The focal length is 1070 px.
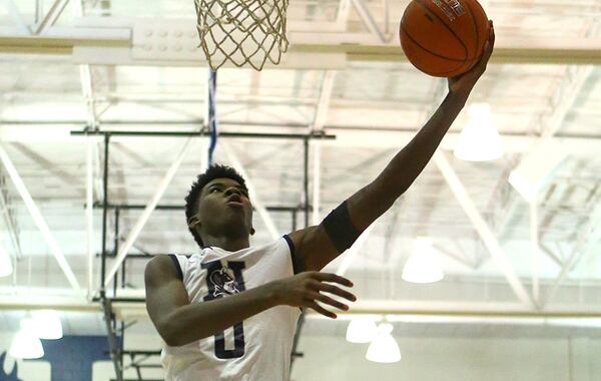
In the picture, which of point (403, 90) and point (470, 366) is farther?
point (470, 366)

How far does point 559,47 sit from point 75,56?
354 centimetres

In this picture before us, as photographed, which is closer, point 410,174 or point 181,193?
point 410,174

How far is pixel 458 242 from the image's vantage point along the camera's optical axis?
15672 millimetres

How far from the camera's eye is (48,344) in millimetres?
15422

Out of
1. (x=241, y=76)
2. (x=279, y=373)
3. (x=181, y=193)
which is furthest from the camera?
(x=181, y=193)

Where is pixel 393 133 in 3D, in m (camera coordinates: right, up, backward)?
(1.06, 0.65, -12.20)

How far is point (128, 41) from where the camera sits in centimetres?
752

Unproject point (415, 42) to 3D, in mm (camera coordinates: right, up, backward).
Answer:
(369, 476, -3434)

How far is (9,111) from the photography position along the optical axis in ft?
40.4

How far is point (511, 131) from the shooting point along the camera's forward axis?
1280 centimetres

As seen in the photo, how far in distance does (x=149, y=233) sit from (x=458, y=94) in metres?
12.1

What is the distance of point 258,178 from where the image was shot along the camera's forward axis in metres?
13.6

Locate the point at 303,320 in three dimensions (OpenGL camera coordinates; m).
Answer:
(0.03, -1.44, -11.84)

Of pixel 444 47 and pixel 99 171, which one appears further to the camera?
pixel 99 171

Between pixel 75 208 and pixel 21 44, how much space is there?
22.5 feet

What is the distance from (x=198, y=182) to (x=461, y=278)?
12.8 meters

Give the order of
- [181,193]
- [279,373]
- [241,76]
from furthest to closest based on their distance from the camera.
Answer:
[181,193], [241,76], [279,373]

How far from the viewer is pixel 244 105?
40.0 ft

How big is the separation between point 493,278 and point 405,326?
1559 mm

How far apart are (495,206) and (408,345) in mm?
3160

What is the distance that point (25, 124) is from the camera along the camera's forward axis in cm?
1241

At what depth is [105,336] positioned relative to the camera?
51.8ft
